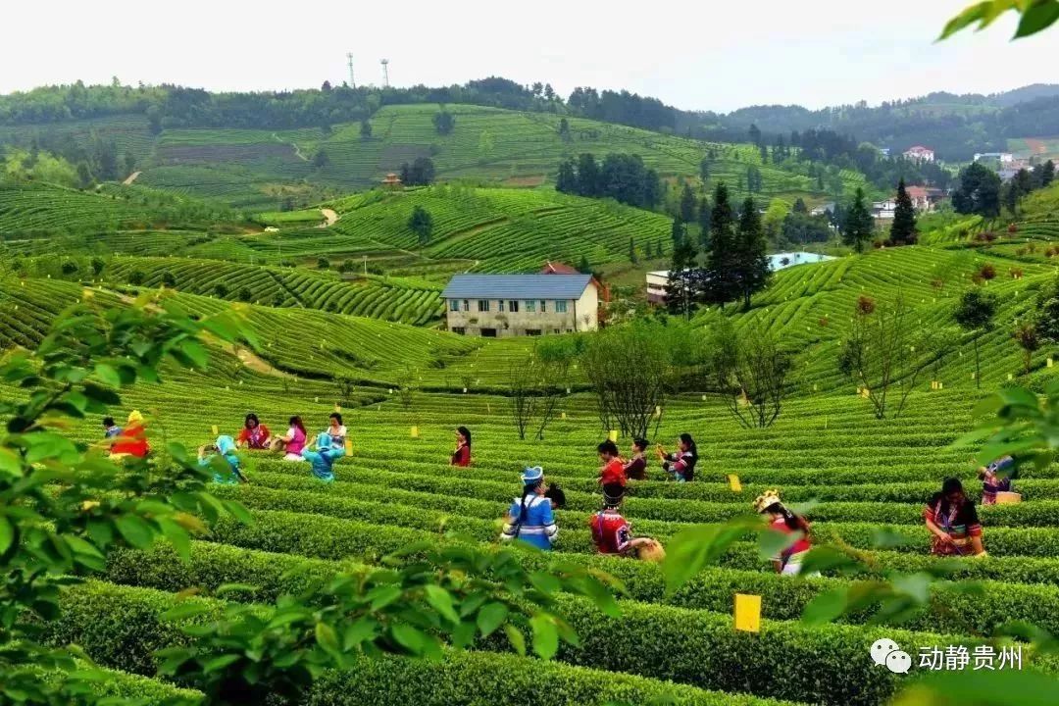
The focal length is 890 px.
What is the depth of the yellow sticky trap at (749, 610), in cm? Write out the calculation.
Edge pixels: (747, 594), (747, 632)
Real span ~ 33.2 cm
Span in the image = 632 - 594 = 38 px
Depth = focal length * real span / span in the image = 890 * 33.2 / 38 = 777.6 cm
